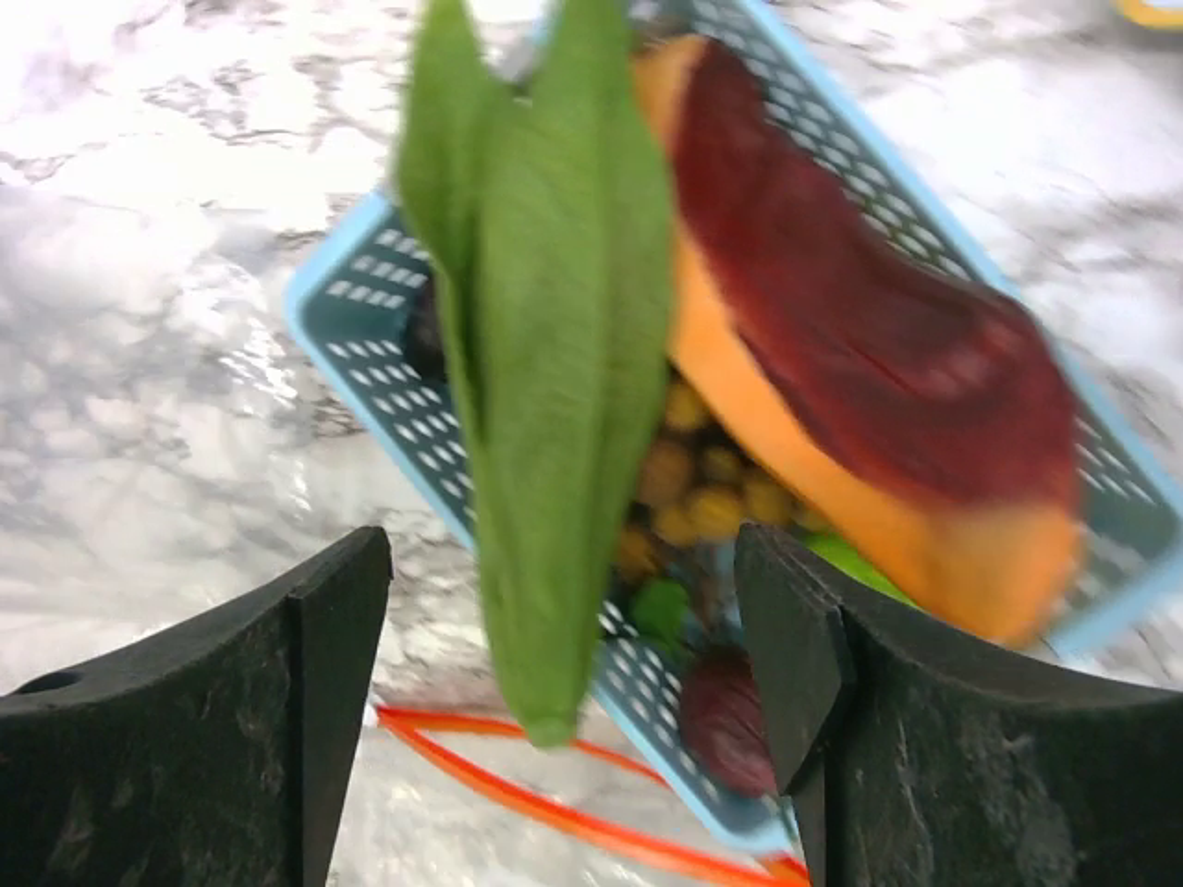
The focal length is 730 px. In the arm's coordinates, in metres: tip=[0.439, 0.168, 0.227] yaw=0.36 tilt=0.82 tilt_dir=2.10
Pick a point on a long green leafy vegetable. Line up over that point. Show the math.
Long green leafy vegetable: pixel (536, 198)
Spot straight below the gripper: (614, 485)
Gap right in the image: about -0.022 m
Gap up in the image: about 0.086 m
Image right, in the arm's axes = (cos(yaw), sin(yaw)) = (cos(0.36), sin(0.36)) = (0.936, 0.352)
Image up, in the arm's axes = (-sin(yaw), cos(yaw)) = (-0.352, 0.936)
Move = gap right * image right + gap up * image up = -0.022 * (0.936, 0.352) + 0.086 * (-0.352, 0.936) = (-0.051, 0.073) m
New position = tip + move = (0.439, 0.168) + (-0.051, 0.073) = (0.388, 0.241) m
Distance to move = sqrt((-0.051)^2 + 0.073^2) = 0.089 m
Already lined up (within 0.02 m)? 0.089 >= 0.02, so no
